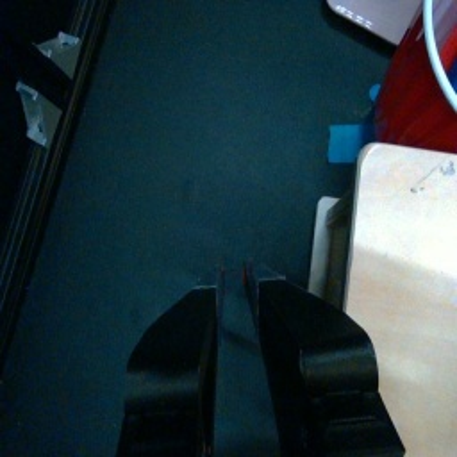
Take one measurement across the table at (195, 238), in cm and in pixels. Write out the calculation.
Physical size ≈ 23.1 cm
Edges: (58, 196), (306, 272)
Size in the image = sqrt((306 - 58)^2 + (272 - 196)^2) = 259 px
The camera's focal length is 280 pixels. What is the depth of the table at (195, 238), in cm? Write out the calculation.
Depth = focal length * physical size / size in the image = 280 * 23.1 / 259 = 25.0 cm
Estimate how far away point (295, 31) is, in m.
0.245
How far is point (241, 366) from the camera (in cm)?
23.4
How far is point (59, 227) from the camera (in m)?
0.258
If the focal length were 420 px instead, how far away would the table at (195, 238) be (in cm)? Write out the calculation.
Depth = focal length * physical size / size in the image = 420 * 23.1 / 259 = 37.5 cm
